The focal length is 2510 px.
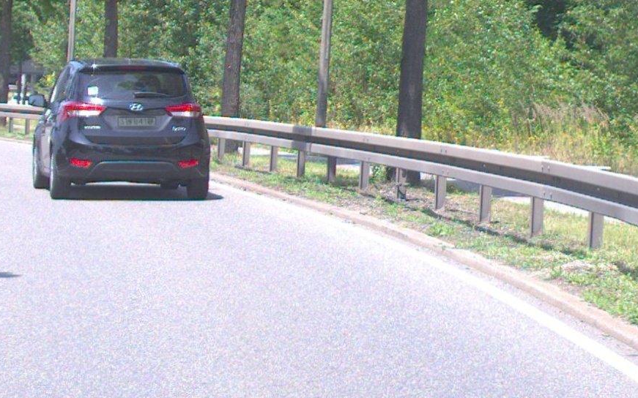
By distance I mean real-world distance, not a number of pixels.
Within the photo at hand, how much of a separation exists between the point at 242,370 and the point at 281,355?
748 mm

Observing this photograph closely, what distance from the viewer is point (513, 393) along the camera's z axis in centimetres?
1169

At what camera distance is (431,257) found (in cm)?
1940

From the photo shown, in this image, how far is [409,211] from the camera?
24340mm

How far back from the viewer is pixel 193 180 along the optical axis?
89.8ft

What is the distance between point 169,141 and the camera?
27.2 meters

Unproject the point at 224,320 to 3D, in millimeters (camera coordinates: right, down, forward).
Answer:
(-560, 716, 14930)

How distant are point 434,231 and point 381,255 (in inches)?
79.2

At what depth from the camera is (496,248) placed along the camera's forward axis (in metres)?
19.6

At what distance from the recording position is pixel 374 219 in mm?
24095

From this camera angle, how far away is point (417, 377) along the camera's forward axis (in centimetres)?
1239

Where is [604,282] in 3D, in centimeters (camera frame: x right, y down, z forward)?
(185, 54, 1626)

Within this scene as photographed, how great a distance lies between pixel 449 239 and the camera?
20.7m

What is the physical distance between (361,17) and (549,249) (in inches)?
1573

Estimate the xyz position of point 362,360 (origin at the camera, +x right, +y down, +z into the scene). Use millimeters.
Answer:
(227, 829, 13020)
